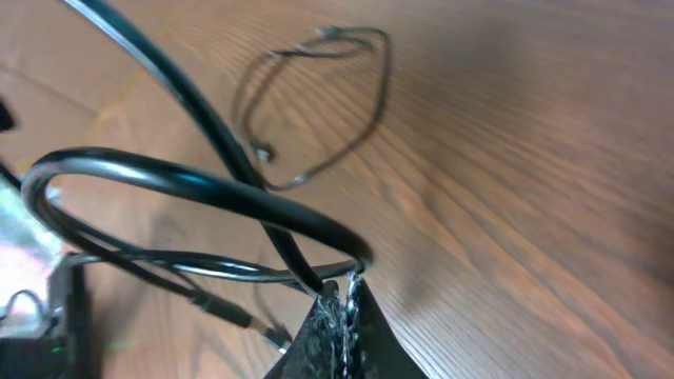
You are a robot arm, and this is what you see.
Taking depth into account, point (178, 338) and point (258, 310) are 11.5 cm apart.
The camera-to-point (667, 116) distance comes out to 18.9 cm.
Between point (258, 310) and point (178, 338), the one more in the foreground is point (258, 310).
